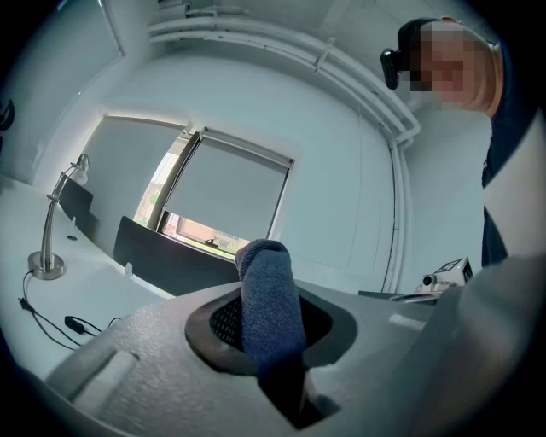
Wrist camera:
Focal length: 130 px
measured depth of the spot at <190, 132> (meters)	0.830
the spot at <363, 112> distance from the spot at <333, 162> (meters)	1.060
nearer item, the spot at <386, 205> vs the spot at <237, 215>	spot at <237, 215>
depth reading for the spot at <280, 166> (meters)	0.925
the spot at <363, 112> or the spot at <323, 124> farther away	spot at <363, 112>
Euclidean distance the spot at <323, 124> to the spot at <190, 132> (meters)	1.092
the spot at <333, 162> depth from viewpoint (meters)	0.844
